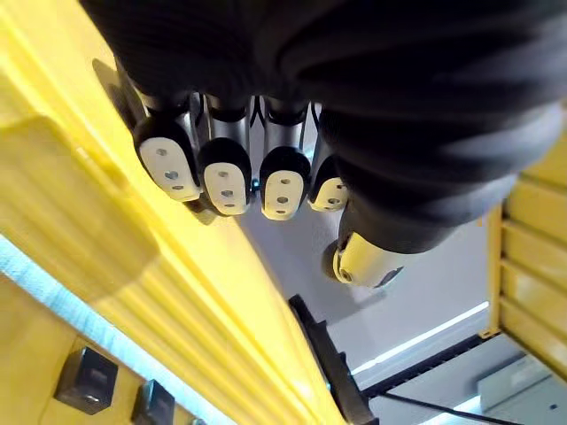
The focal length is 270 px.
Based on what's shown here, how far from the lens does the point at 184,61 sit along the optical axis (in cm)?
6.4

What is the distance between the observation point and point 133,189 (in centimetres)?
10.3

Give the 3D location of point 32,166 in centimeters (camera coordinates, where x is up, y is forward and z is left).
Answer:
(1.8, 8.9, 8.6)

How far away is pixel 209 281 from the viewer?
5.30 inches

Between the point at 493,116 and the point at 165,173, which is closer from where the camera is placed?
the point at 493,116

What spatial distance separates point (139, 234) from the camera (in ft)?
0.36

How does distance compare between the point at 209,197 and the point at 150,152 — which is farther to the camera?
the point at 209,197

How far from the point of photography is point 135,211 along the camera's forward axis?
10.7cm

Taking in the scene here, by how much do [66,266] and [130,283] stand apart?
0.95 inches

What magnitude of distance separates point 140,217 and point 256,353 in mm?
103

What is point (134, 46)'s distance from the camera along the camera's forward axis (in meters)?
0.06

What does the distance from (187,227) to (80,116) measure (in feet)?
0.21

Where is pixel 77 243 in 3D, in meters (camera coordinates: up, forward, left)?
(-0.009, 0.105, 0.083)

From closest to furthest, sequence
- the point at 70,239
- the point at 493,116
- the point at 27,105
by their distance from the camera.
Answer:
the point at 493,116
the point at 27,105
the point at 70,239

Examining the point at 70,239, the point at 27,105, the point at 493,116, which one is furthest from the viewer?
the point at 70,239

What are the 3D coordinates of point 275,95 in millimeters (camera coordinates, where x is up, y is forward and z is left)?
(33, 70, 4)

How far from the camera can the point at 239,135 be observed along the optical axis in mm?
128

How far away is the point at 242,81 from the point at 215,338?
129 millimetres

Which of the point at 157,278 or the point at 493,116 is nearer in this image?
the point at 493,116

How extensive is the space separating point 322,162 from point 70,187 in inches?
3.73

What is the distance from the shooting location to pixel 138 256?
0.12 metres

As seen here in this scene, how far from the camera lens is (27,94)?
3.13 inches

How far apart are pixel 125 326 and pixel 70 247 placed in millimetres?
47
